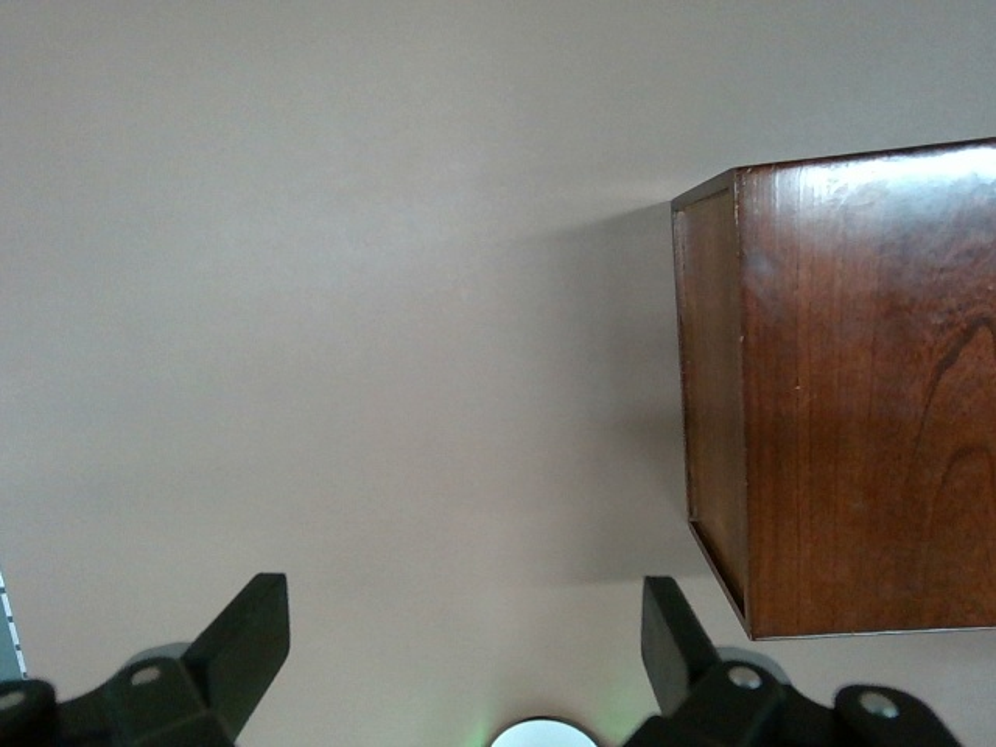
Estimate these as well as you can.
Prompt: For alignment with the box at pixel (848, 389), how much vertical motion in the tool frame does the gripper need? (in millimeters)
Response: up: 34

Prompt: left or right to line up w/ the box?
Response: right

Prompt: What depth would a depth sensor at the camera report for the box? (in millimeters) Digits only.
Response: 411

